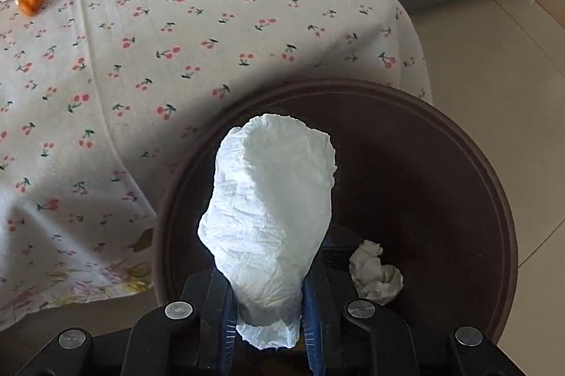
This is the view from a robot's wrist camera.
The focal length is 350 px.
Width-wise, the tissue at (265,222) comes in at 36 mm.
Between the brown bin at (415,188) and the tissue at (265,222), the distance is 259 mm.
From where the picture was taken, the tissue at (265,222) is about 97 mm away.
The brown bin has a depth from the camera of 315 mm.
